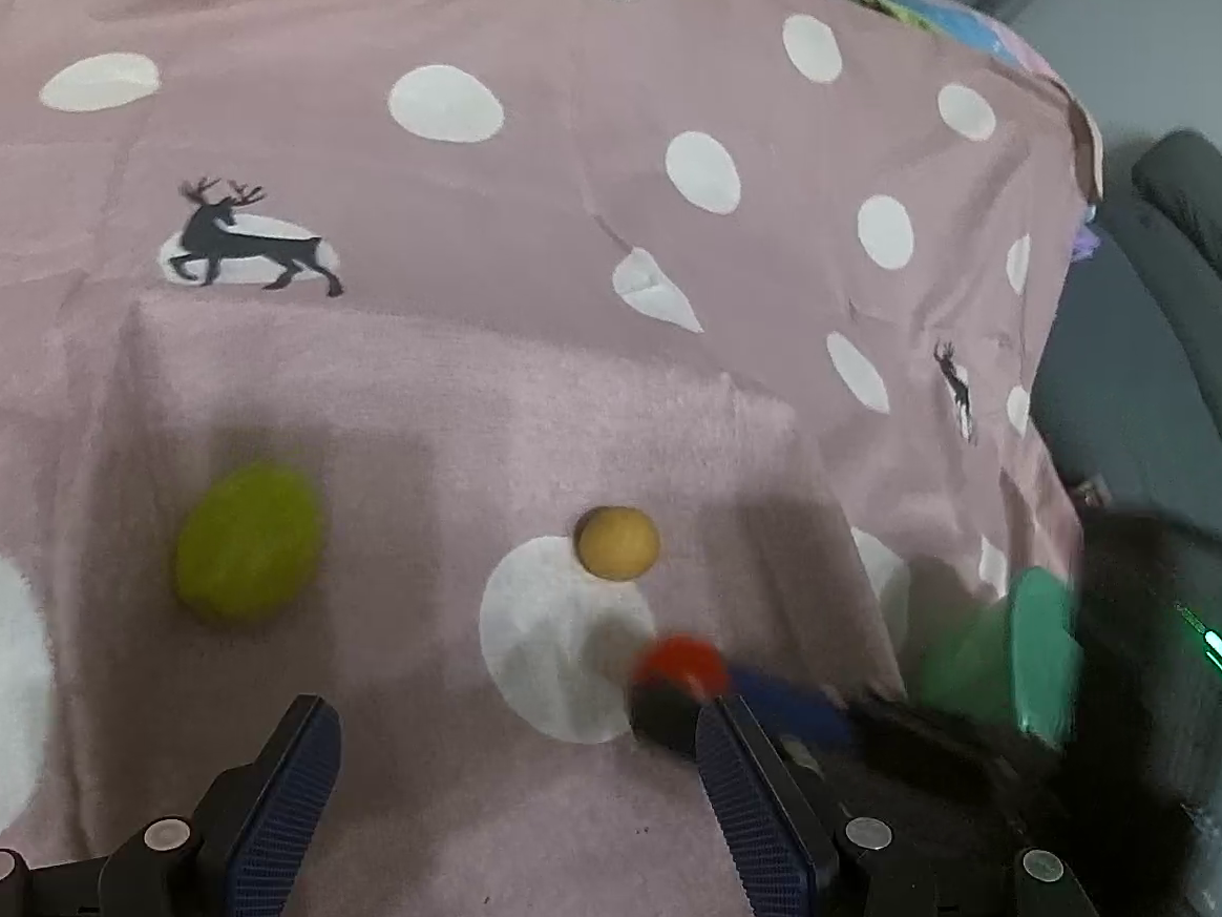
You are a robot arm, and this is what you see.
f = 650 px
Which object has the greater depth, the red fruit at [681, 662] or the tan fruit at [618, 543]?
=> The tan fruit
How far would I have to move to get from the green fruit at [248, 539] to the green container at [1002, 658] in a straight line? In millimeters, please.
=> 269 mm
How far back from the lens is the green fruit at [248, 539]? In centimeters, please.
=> 14.7 cm
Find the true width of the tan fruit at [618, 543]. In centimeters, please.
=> 3.0 cm
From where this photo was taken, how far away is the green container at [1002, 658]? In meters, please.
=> 0.204 m
